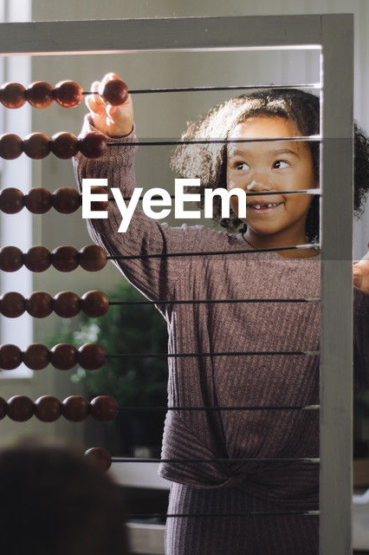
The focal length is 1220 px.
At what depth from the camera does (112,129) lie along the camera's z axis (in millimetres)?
1843

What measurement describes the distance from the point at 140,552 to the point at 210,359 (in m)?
1.75

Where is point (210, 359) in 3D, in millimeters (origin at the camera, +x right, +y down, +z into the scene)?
(40, 123, 1855)

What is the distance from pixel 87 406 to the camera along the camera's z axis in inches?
74.6

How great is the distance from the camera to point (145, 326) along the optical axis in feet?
11.6

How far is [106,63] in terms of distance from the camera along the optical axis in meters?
3.63

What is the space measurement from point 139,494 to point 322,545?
6.65 feet

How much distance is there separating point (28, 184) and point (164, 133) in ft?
1.64

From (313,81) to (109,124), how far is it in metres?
1.70

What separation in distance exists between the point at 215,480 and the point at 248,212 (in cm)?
41

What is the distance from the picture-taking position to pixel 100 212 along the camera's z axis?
5.95ft

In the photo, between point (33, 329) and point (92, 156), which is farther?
point (33, 329)

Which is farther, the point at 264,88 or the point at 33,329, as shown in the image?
the point at 33,329

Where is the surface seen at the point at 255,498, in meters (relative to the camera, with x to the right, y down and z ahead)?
(0.10, 0.32, 1.80)

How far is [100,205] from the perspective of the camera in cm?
182

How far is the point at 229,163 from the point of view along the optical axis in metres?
1.94

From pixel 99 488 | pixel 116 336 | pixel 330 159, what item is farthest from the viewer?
pixel 116 336

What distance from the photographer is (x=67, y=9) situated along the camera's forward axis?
3.78 meters

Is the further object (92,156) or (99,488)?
(92,156)

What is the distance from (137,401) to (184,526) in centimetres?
169

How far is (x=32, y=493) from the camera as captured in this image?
1.02 m

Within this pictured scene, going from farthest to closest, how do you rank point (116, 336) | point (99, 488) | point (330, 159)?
point (116, 336), point (330, 159), point (99, 488)

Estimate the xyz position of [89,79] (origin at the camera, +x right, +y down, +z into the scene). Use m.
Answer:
(-0.29, -0.60, 3.65)
